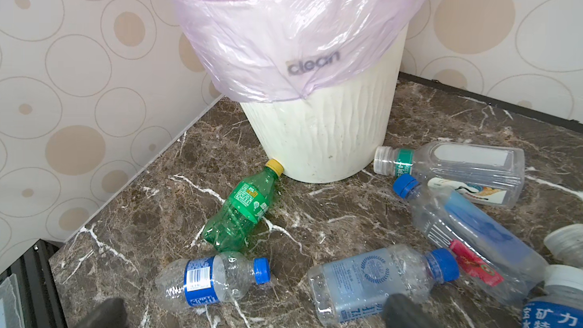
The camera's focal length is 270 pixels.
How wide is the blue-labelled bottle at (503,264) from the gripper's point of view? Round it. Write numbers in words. Six centimetres.
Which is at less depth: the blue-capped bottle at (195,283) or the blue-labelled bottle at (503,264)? The blue-labelled bottle.
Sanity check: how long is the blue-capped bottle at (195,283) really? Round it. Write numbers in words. Sixteen centimetres.
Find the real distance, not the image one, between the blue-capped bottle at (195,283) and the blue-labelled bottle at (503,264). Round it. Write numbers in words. Thirty-four centimetres.
